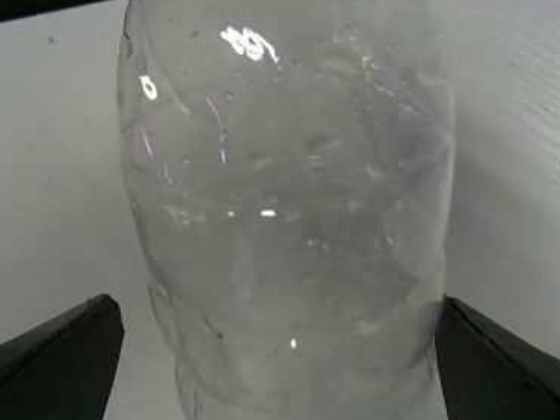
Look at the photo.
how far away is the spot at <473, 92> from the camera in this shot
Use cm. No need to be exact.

About 27 centimeters.

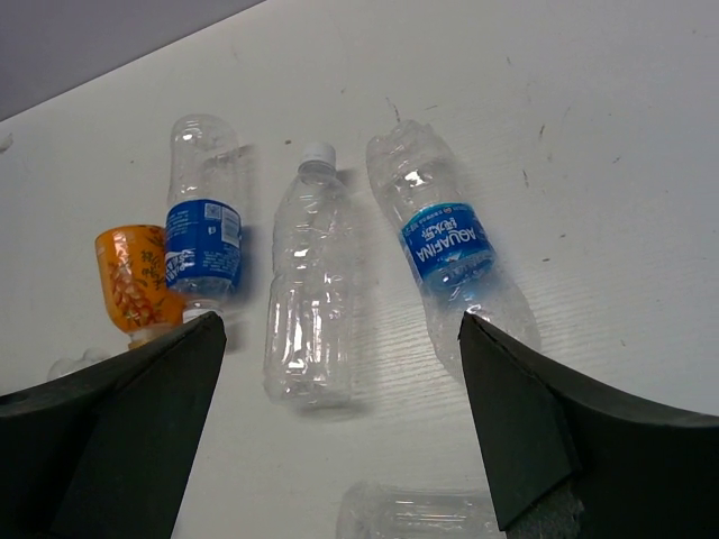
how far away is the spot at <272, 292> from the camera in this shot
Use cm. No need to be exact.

About 33 centimeters.

